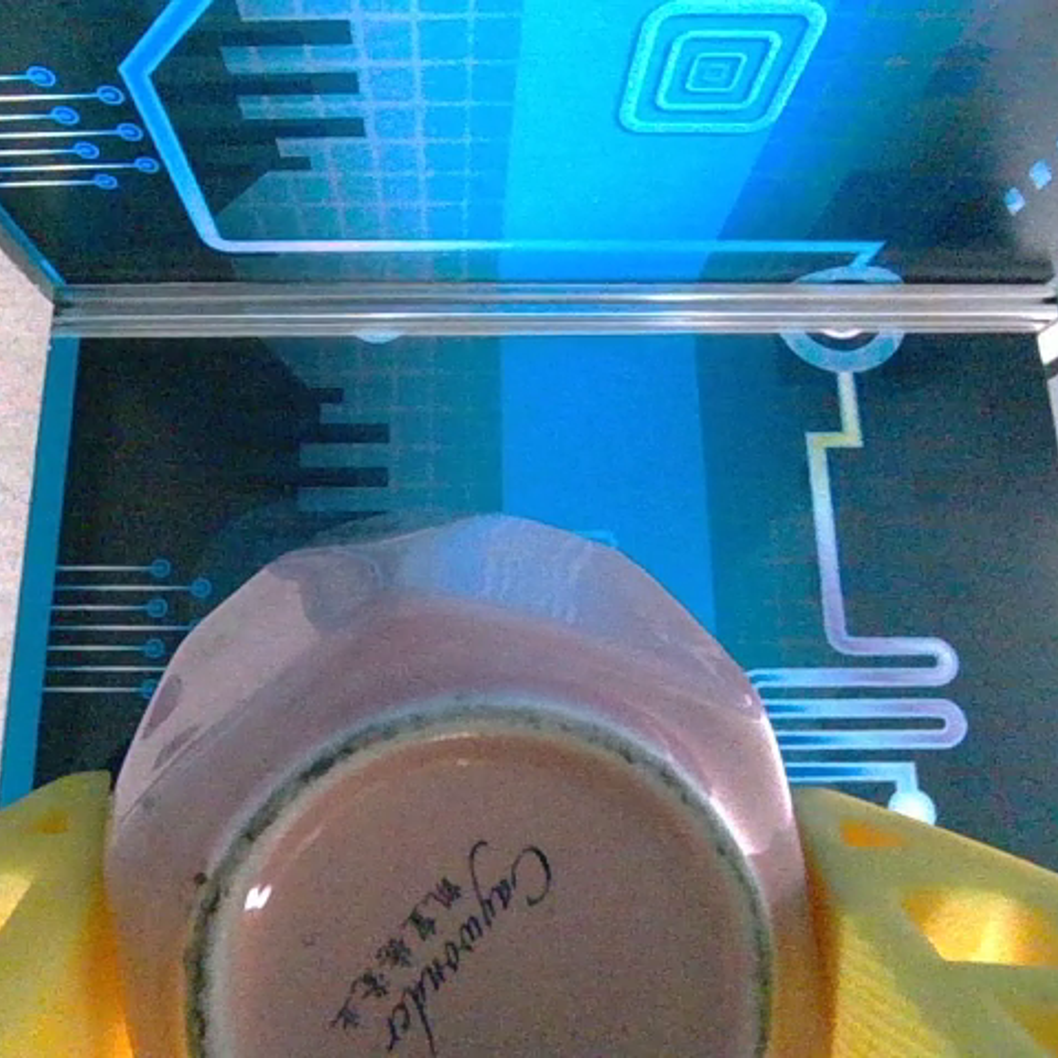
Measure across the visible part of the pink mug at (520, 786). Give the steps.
Real size ~ 6.3 cm
Edge pixels: (117, 786), (785, 786)
Size in the image = 785 - 117 = 668 px
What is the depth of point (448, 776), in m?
0.073
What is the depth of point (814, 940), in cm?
7.8
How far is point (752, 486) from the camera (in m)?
0.802
